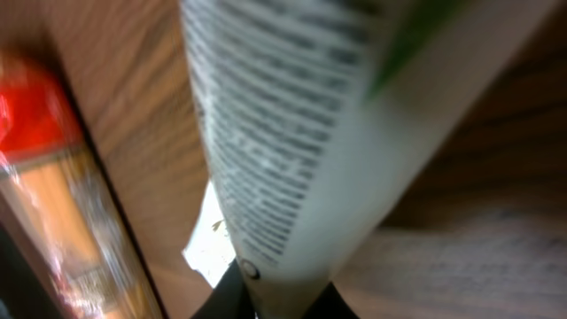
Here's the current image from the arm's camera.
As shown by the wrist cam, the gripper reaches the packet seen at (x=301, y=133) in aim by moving up.
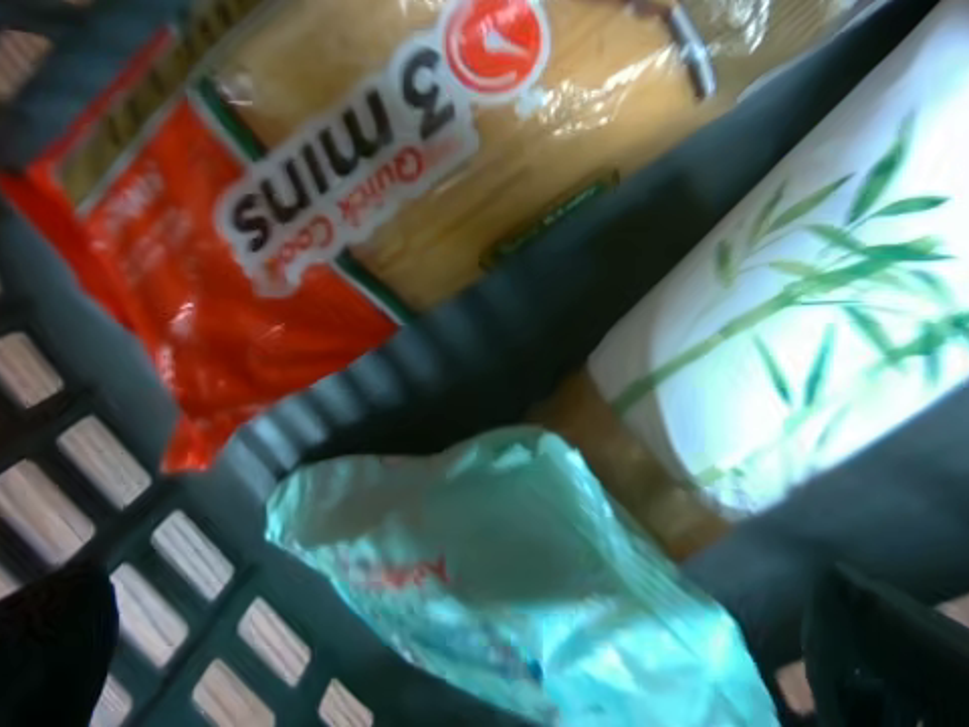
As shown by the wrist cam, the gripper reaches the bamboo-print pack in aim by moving up.
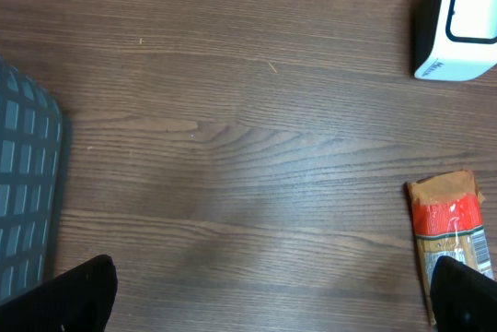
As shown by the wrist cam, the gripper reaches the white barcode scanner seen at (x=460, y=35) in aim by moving up.
